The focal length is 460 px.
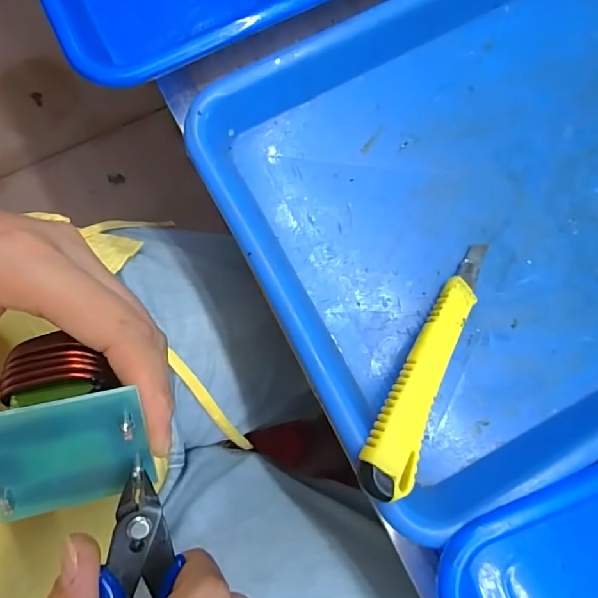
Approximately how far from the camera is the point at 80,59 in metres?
0.239

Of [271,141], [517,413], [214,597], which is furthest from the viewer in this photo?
[271,141]

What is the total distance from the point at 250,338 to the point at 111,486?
0.725 ft

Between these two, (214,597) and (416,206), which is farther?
(416,206)

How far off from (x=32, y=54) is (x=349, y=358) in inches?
48.89

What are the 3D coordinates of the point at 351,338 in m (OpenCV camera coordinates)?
(0.027, 0.020, 0.239)

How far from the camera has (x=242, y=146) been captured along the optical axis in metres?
0.258

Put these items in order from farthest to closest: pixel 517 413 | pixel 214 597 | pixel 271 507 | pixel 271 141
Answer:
pixel 271 507 > pixel 271 141 > pixel 517 413 > pixel 214 597

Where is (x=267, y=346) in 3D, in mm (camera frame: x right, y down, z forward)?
(-25, 38, 369)

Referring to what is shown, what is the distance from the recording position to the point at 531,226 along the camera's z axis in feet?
0.826

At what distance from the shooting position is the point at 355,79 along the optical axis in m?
0.262

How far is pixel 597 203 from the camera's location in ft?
0.842

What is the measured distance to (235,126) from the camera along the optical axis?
0.824 ft

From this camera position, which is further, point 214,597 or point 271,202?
point 271,202

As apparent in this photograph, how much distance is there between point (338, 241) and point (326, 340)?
0.054 m

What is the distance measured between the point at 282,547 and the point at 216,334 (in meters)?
0.159

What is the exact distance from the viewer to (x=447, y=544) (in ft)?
0.646

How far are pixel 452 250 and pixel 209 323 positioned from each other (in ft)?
0.643

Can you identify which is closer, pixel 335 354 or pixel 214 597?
pixel 214 597

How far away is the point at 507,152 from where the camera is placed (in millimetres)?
262

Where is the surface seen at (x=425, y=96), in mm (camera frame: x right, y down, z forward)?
(73, -116, 265)

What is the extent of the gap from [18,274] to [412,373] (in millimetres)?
160

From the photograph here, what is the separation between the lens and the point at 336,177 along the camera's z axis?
0.256m
